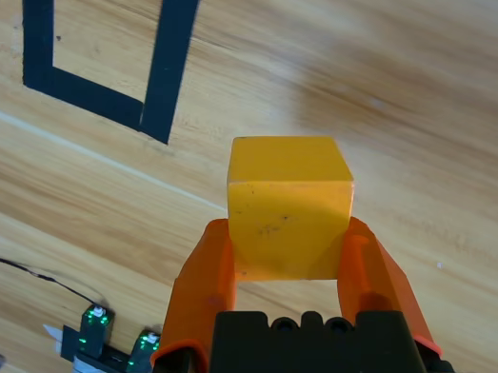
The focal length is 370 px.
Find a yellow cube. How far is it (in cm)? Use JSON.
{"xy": [289, 183], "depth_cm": 11.8}
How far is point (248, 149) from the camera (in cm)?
13.7
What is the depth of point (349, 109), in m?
0.200
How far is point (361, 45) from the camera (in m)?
0.183
